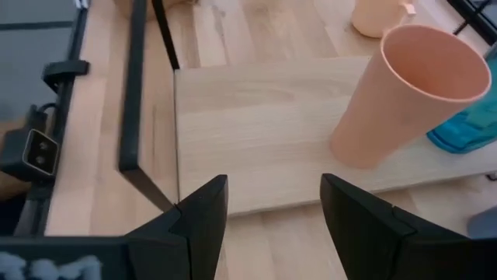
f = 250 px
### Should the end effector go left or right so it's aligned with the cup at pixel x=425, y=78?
Right.

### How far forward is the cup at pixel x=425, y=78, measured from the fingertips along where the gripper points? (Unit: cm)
12.5 centimeters.

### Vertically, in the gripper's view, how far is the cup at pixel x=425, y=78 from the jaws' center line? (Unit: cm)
Up by 3.2 centimeters.

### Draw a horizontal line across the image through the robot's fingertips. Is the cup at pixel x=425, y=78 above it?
Yes.

